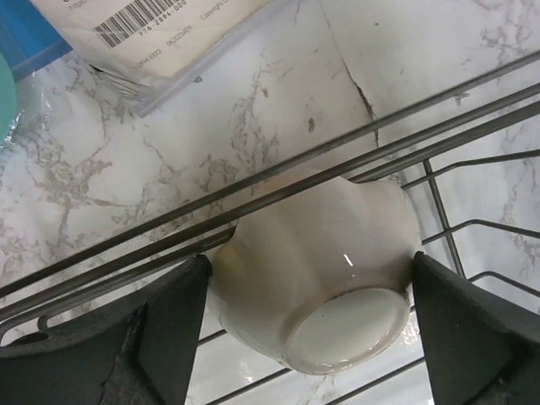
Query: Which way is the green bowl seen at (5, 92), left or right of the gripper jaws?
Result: Left, as far as I can tell.
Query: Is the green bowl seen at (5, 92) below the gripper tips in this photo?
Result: No.
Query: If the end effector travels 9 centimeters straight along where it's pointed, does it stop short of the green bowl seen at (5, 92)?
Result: No.
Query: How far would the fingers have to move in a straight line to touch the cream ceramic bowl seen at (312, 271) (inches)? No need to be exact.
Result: Close to 1 inch.
